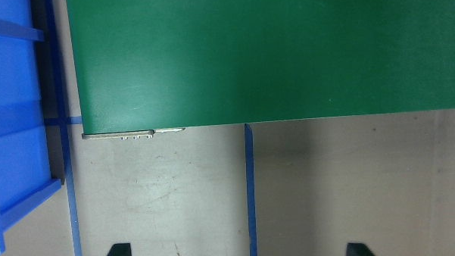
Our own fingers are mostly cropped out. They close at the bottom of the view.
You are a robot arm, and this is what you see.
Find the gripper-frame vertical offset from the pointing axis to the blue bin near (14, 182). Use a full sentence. The gripper's vertical error to the blue bin near (14, 182), expressed in its own frame, is 3.1cm down.
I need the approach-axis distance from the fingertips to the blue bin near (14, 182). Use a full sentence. To be level with the blue bin, the gripper must still advance 21.6cm.
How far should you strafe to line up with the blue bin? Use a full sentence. The lateral offset of the blue bin from the gripper fingertips is 23.1cm to the left.
